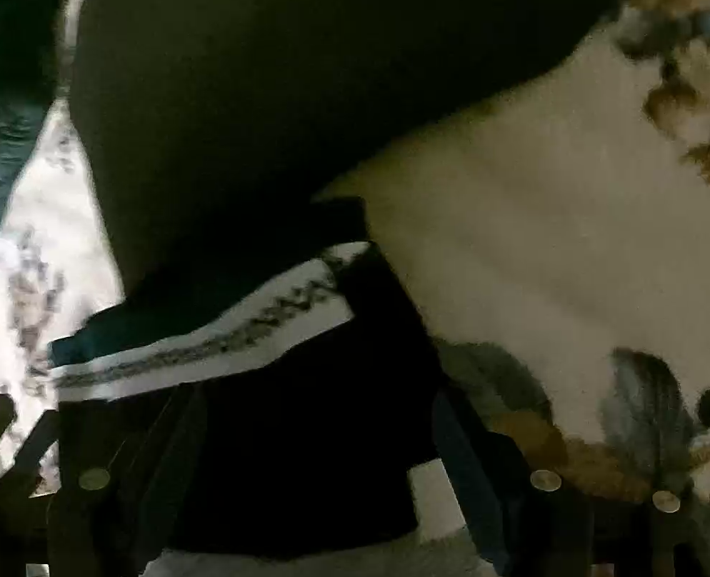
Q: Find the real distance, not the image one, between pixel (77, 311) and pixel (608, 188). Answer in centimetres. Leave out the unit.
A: 38.1
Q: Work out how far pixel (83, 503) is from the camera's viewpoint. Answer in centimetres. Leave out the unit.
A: 6.2
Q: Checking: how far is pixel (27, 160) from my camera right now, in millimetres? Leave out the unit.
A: 396
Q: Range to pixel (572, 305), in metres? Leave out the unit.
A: 0.133
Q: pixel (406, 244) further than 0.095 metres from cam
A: Yes
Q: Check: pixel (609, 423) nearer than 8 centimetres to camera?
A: No
